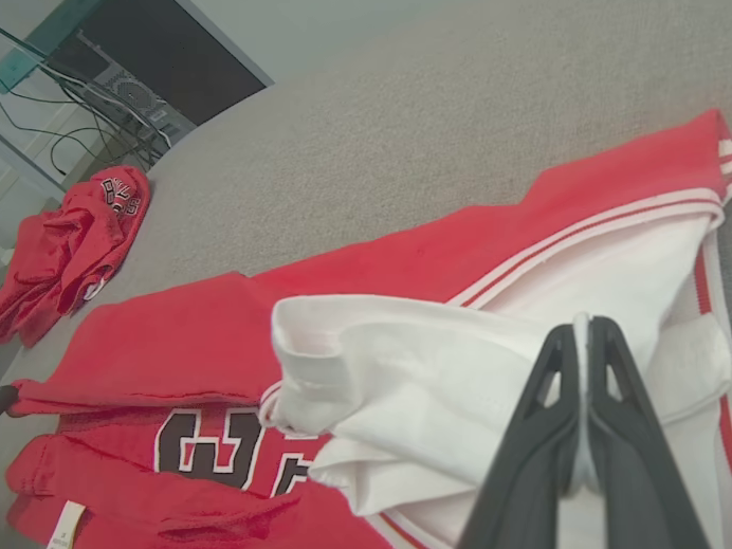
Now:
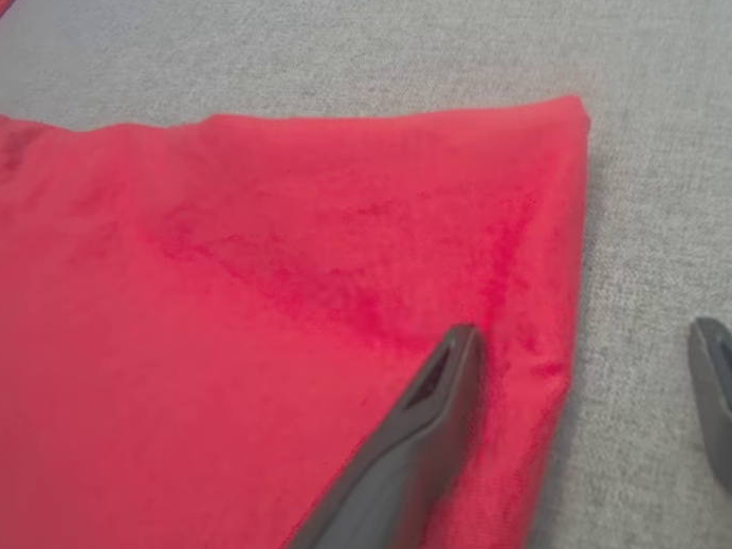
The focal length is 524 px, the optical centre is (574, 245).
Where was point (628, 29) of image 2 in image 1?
[510, 135]
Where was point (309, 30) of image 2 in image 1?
[343, 182]
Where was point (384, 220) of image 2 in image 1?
[395, 266]
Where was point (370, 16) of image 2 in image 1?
[376, 165]
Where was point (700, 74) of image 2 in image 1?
[545, 150]
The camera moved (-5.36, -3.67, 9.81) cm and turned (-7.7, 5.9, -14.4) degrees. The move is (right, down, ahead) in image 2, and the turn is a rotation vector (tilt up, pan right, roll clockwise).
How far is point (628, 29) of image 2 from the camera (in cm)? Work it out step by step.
Same point in image 1: (510, 135)
Lens distortion: small
Corrected for the turn = (510, 135) rotated by (7.7, -5.9, 14.4) degrees = (492, 37)
Shift in x = 492 - 628 = -136 px
Pixels from centre = 492 - 574 = -82 px
Depth = (focal length × move right - pixels from centre × move ahead) / shift = (524 × (-5.36) - (-82) × 9.81) / (-136) = (-2808.64 - (-804.42)) / (-136) = -2004.22 / (-136) = 14.7 cm
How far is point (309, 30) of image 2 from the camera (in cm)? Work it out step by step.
Same point in image 1: (343, 182)
Lens distortion: small
Corrected for the turn = (343, 182) rotated by (7.7, -5.9, 14.4) degrees = (301, 36)
Shift in x = 301 - 309 = -8 px, too small to triangulate
Estimated depth ≈ 18.1 cm
